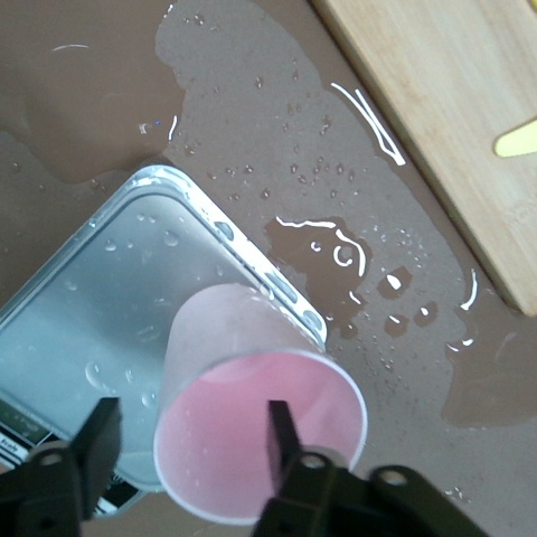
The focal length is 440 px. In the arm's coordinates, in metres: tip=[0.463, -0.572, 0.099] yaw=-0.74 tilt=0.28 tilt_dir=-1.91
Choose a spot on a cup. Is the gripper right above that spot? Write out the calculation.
Cup: at (237, 355)
Where the gripper would land: (191, 417)
Error right in the picture ≈ 0.015 m
Error up in the picture ≈ 0.043 m
Picture right, in the arm's axes = (cos(yaw), sin(yaw)) = (cos(-0.74), sin(-0.74)) = (0.738, -0.674)
Picture up, in the arm's axes = (-sin(yaw), cos(yaw)) = (0.674, 0.738)
Move = error right × picture right + error up × picture up = 0.015 × (0.738, -0.674) + 0.043 × (0.674, 0.738) = (0.040, 0.022) m
New position = tip + move = (0.463, -0.572) + (0.040, 0.022) = (0.503, -0.550) m
Distance to move = √(0.040² + 0.022²) = 0.046 m
Lined up (within 0.02 m)? 0.046 ≥ 0.02, so no
